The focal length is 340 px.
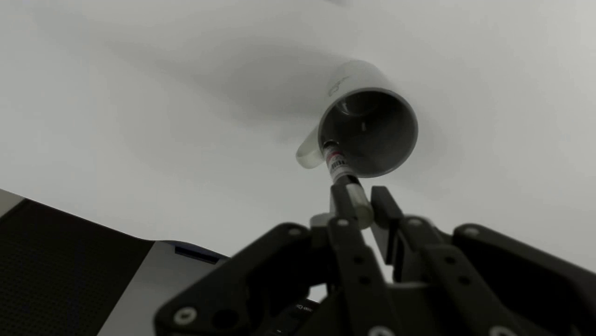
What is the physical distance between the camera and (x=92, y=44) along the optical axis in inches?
15.52

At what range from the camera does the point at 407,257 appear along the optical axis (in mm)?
119

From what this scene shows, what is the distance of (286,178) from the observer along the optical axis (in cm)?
47.2

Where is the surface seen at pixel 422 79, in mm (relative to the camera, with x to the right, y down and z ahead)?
(140, -103, 391)

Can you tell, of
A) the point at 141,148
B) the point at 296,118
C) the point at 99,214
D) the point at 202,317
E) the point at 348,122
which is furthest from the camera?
the point at 99,214

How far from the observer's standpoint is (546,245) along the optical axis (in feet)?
1.66

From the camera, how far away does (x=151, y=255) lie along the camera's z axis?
870mm

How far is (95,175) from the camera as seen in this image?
0.49 metres

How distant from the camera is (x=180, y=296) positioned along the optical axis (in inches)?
3.55

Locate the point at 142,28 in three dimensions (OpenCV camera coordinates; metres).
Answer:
(-0.176, -0.157, 0.381)

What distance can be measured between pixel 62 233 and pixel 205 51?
67.8 centimetres

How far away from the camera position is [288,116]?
1.392 ft

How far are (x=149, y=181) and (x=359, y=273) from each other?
18.02 inches

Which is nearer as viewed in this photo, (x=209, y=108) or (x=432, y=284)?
(x=432, y=284)

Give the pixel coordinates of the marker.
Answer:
(336, 161)

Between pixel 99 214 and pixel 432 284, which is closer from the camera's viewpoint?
pixel 432 284

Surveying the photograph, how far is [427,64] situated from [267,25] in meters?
0.18

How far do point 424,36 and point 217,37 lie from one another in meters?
0.23
